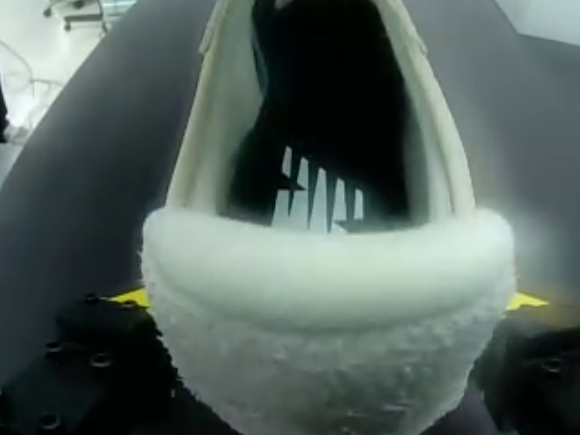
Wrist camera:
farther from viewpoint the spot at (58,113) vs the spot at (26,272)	the spot at (58,113)
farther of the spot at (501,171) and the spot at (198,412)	the spot at (501,171)
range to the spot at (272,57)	11.8 cm
